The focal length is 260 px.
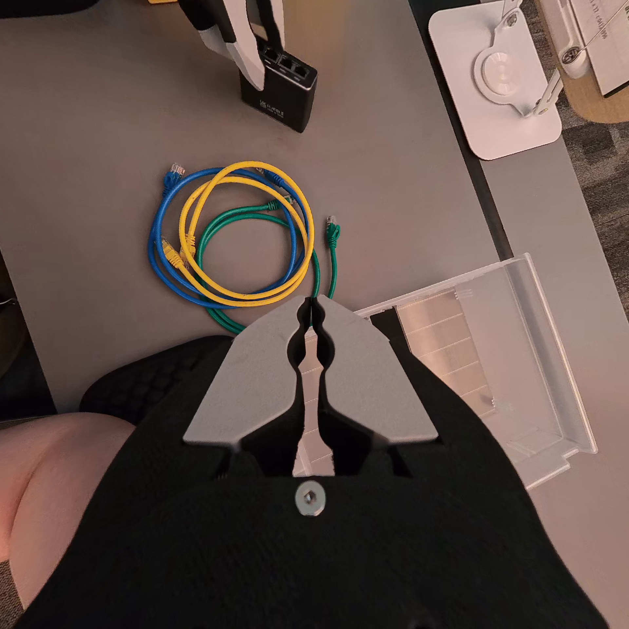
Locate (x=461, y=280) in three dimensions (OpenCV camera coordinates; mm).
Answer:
(143, -33, 257)

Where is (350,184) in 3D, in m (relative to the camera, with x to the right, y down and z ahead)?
(0.047, -0.171, 0.349)

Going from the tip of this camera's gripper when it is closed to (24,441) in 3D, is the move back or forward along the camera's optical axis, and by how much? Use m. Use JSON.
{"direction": "forward", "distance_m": 0.070}

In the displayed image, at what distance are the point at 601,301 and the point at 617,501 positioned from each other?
0.293 m

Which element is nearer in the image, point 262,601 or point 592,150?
point 262,601

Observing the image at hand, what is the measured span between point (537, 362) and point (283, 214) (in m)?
0.339

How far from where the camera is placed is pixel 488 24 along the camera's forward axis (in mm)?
393

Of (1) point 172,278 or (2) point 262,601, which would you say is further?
(1) point 172,278

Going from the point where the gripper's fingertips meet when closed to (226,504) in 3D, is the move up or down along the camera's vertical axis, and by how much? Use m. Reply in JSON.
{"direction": "down", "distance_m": 0.042}

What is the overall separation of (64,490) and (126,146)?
1.132 ft

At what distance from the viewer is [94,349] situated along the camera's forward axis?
0.950 feet

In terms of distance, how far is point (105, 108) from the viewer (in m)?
0.306

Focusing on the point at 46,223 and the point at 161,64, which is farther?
the point at 161,64

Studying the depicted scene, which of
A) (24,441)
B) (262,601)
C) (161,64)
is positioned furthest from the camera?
(161,64)

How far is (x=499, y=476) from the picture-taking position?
2.25 inches

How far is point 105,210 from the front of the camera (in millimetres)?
300

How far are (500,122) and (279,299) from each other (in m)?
0.419

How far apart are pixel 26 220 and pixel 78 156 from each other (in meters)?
0.090

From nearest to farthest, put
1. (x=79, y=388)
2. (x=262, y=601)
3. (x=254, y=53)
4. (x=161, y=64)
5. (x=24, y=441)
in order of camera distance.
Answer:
(x=262, y=601) → (x=24, y=441) → (x=254, y=53) → (x=79, y=388) → (x=161, y=64)

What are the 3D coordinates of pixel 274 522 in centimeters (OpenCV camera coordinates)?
(-0.7, 3.7, 4.7)

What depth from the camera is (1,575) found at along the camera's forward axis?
88.2 cm

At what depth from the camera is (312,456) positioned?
0.320 m

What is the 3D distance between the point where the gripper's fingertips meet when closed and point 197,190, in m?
0.233

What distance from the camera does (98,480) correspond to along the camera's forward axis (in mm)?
195

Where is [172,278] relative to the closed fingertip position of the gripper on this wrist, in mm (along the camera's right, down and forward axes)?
(-163, -35, 161)

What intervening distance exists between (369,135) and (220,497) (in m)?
0.423

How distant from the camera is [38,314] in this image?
0.929 ft
